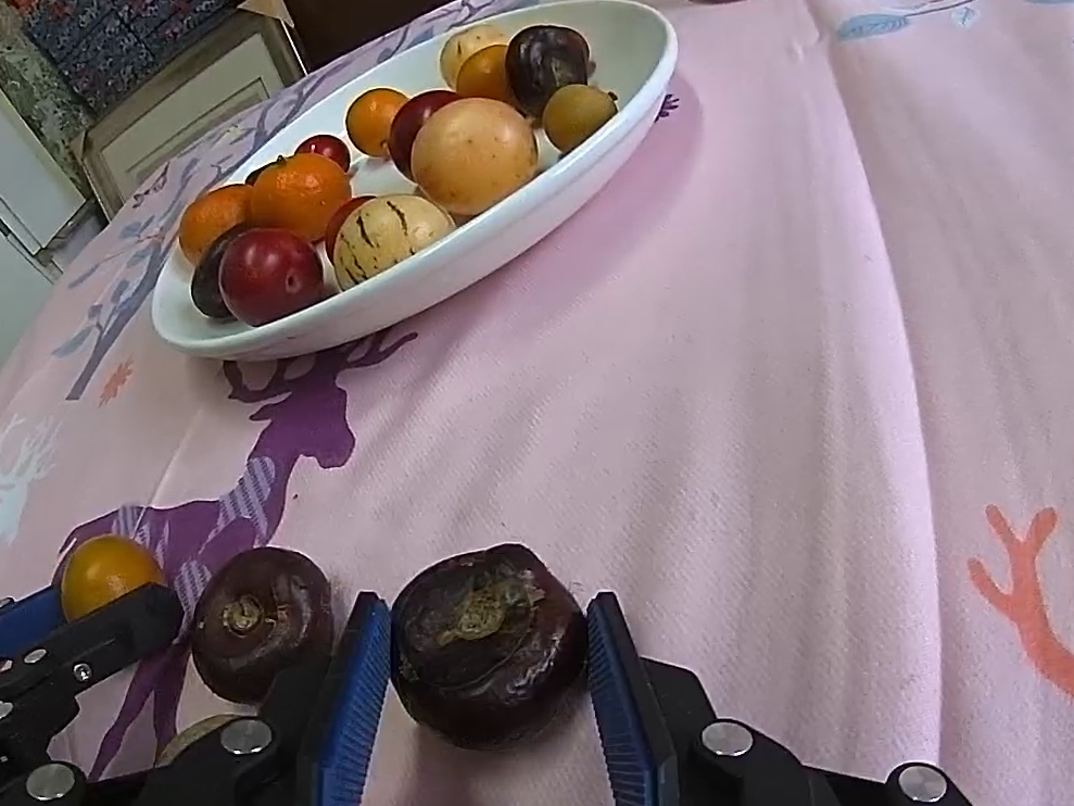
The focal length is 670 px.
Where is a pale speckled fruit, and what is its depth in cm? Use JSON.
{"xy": [379, 234], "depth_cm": 18.8}
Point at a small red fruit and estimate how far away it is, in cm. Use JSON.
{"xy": [270, 273], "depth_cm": 22.4}
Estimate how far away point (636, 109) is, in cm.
18.1
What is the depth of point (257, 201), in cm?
26.7
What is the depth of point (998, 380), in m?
0.112
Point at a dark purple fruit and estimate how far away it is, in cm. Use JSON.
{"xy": [488, 641], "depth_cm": 11.4}
